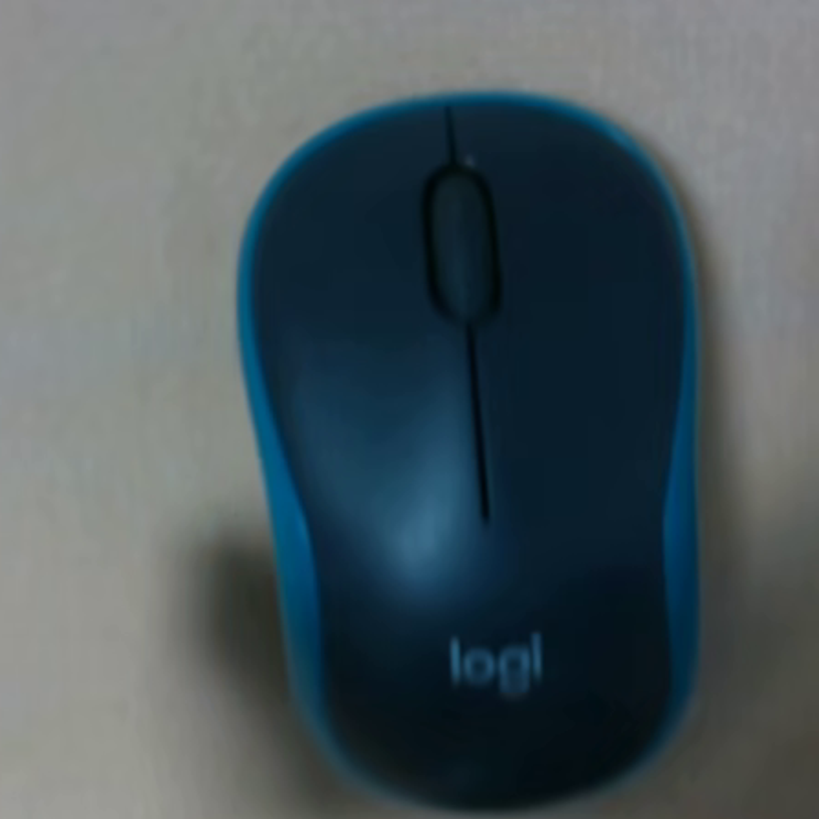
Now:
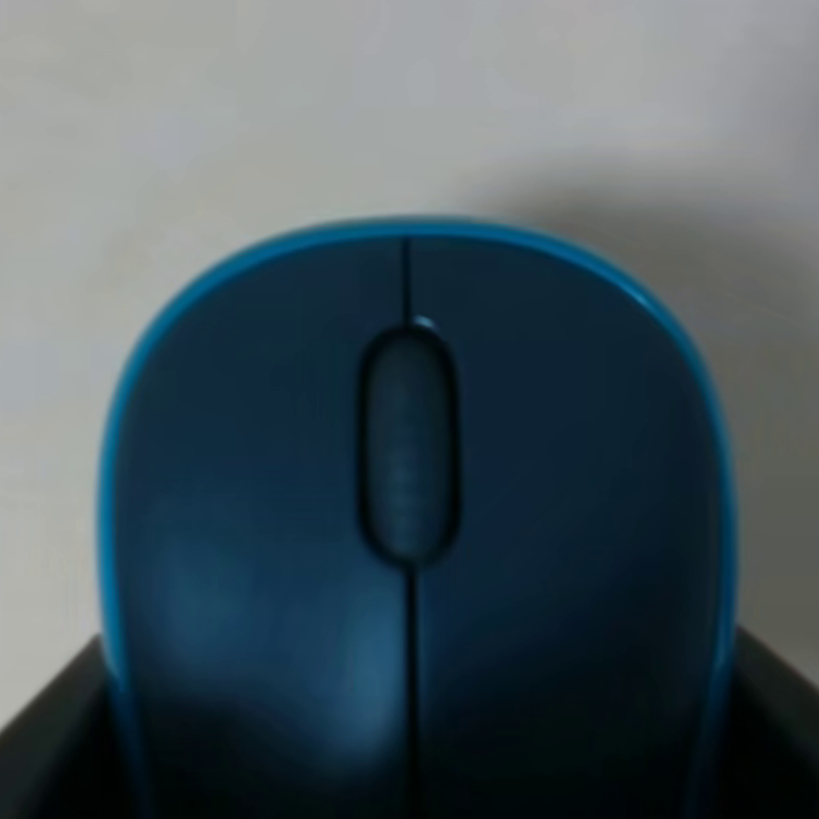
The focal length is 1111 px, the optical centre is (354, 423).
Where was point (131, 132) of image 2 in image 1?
[223, 60]
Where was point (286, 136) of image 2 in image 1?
[406, 65]
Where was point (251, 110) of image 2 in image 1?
[366, 34]
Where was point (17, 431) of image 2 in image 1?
[76, 414]
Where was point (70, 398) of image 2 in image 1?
[139, 377]
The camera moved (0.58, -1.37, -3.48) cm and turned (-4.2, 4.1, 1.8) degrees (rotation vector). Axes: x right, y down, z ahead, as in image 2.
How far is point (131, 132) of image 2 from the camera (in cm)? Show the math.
In image 1: (223, 60)
Lens distortion: small
Without the rotation = (223, 60) rotated by (4.2, -4.1, -1.8) degrees = (124, -32)
Shift in y = -32 − 132 = -164 px
Pixels from centre = -32 − 423 = -455 px
Depth = (focal length × move down − pixels from centre × move ahead) / shift = (1111 × (-1.37) − (-455) × (-3.48)) / (-164) = (-1522.07 − 1583.4) / (-164) = -3105.47 / (-164) = 18.9 cm
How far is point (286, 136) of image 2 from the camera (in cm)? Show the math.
In image 1: (406, 65)
Lens distortion: small
Without the rotation = (406, 65) rotated by (4.2, -4.1, -1.8) degrees = (314, -27)
Shift in y = -27 − 136 = -163 px
Pixels from centre = -27 − 423 = -450 px
Depth = (focal length × move down − pixels from centre × move ahead) / shift = (1111 × (-1.37) − (-450) × (-3.48)) / (-163) = (-1522.07 − 1566) / (-163) = -3088.07 / (-163) = 18.9 cm
